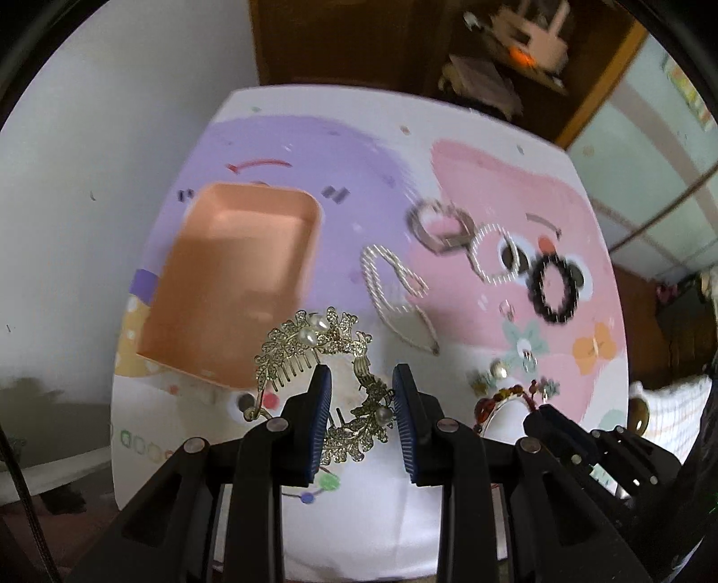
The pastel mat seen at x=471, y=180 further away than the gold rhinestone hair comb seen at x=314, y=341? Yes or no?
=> yes
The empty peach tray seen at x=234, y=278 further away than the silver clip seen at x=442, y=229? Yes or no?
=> no
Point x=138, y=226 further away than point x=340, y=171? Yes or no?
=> yes
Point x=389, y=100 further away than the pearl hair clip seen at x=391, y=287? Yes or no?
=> yes
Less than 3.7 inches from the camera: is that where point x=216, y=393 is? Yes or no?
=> no
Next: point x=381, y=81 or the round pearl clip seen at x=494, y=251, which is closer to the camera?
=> round pearl clip seen at x=494, y=251
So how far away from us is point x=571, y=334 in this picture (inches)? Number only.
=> 10.4
